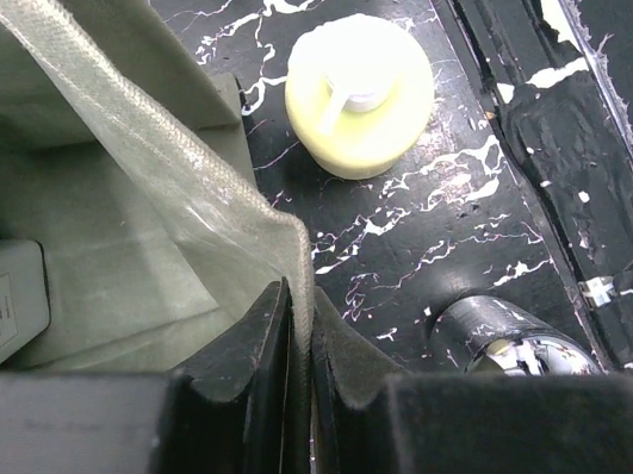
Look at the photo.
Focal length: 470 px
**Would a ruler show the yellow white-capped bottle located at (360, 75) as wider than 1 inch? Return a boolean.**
True

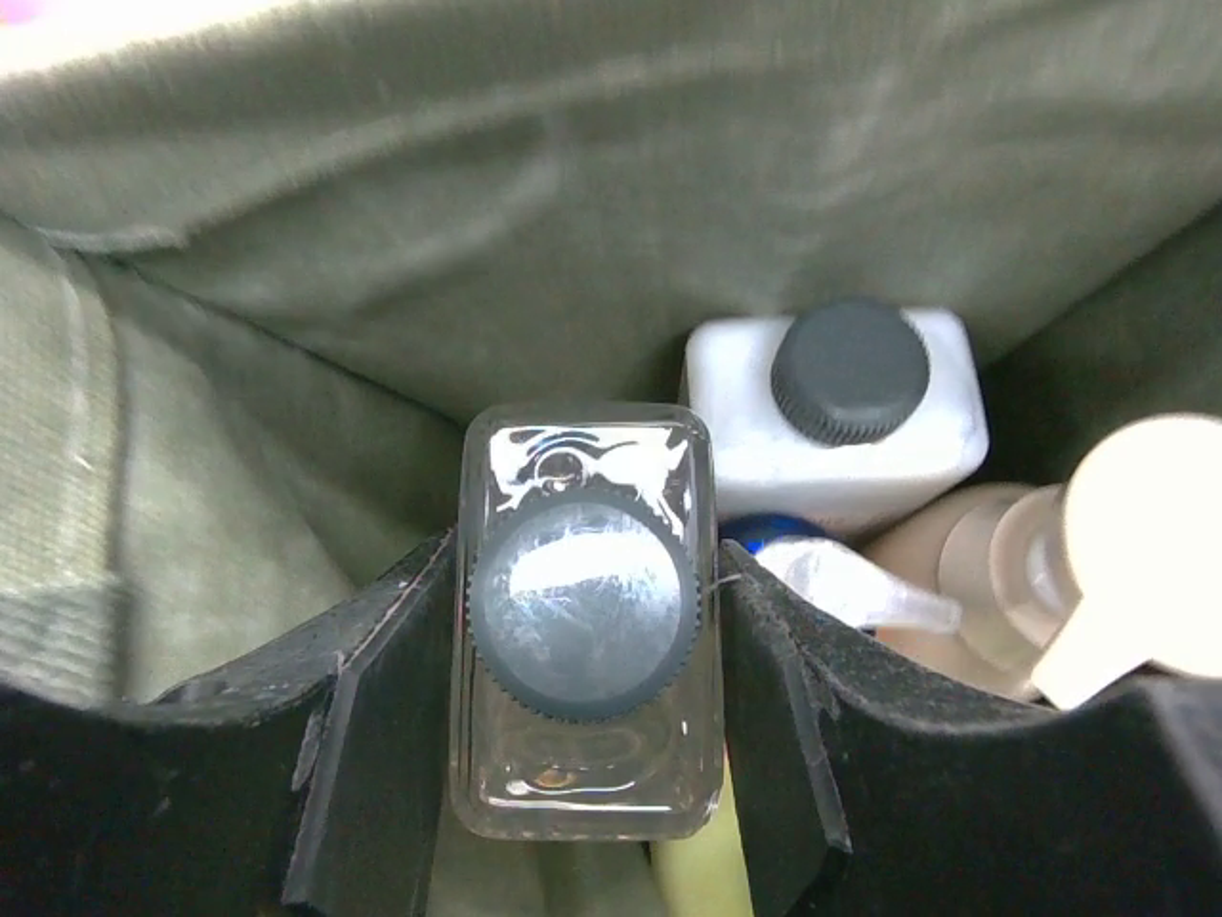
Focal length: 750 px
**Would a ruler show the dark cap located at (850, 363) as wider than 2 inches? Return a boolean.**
False

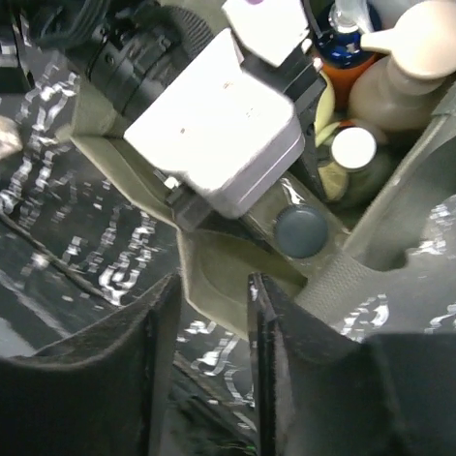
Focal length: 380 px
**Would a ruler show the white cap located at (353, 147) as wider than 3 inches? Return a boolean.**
False

